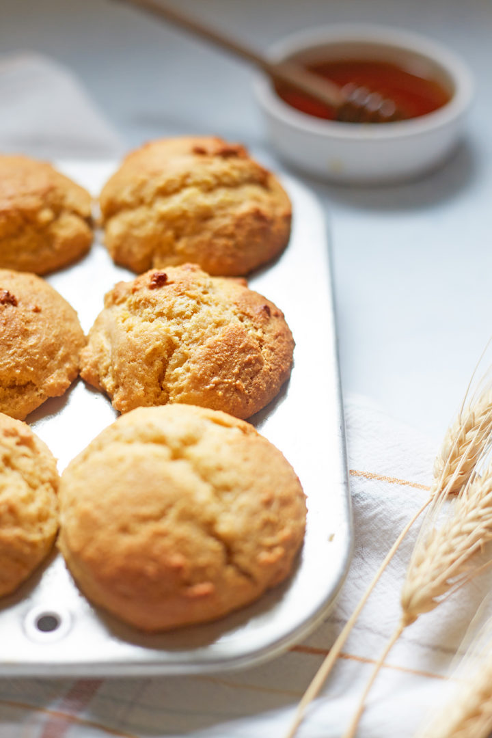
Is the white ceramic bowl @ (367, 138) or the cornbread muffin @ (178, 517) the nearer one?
cornbread muffin

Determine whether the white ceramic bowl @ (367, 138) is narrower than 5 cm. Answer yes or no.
no

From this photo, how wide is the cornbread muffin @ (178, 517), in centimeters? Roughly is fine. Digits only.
8

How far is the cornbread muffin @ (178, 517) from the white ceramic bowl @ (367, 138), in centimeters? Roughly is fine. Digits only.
23

